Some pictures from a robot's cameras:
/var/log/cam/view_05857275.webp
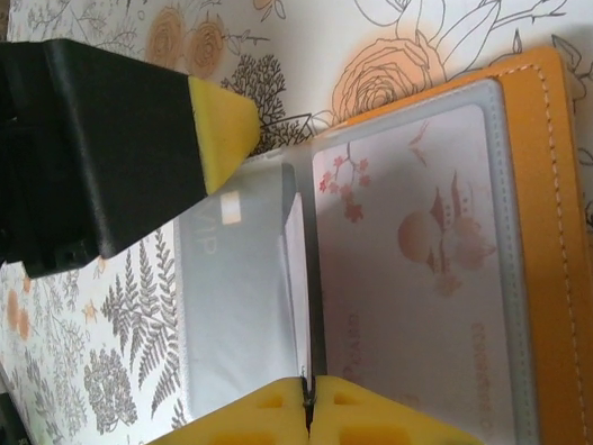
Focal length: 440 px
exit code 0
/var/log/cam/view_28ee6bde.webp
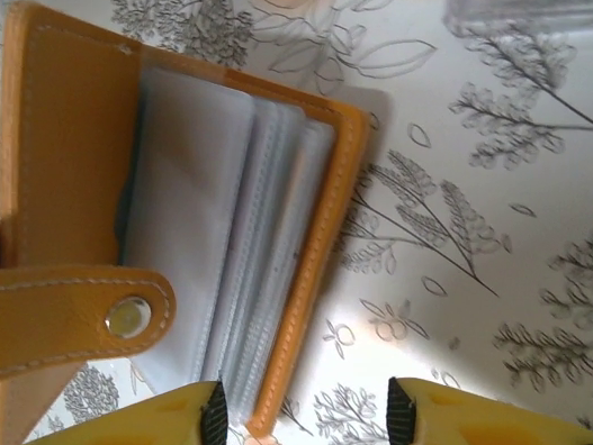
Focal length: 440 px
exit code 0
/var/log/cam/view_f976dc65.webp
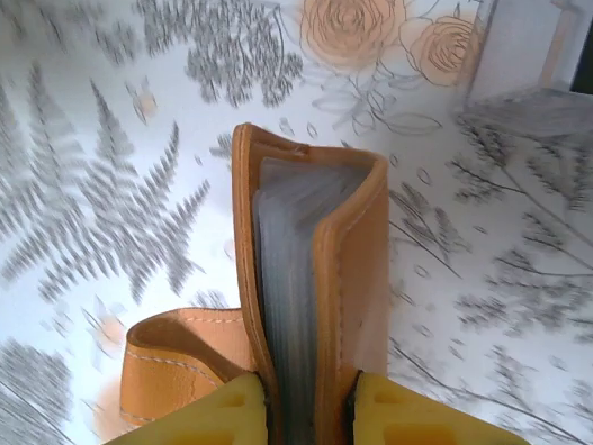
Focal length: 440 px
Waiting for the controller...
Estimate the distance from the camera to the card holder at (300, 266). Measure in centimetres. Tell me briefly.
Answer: Around 9.2 centimetres.
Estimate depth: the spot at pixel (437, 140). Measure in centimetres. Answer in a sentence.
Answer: Its depth is about 16.9 centimetres.
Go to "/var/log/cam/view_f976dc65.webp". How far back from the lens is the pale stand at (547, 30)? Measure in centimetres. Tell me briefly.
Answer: Depth: 13.5 centimetres.
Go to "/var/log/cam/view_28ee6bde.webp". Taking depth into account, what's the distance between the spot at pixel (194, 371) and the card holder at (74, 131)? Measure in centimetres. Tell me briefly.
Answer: roughly 7.0 centimetres
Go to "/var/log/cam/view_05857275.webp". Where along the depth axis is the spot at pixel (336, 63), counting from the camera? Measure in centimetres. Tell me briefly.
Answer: Close to 14.8 centimetres.
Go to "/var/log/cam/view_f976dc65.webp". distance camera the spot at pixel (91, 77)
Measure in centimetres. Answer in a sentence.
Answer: I'd say 19.4 centimetres.
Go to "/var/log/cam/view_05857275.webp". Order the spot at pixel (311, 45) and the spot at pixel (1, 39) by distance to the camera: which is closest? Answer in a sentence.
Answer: The spot at pixel (311, 45) is nearer.
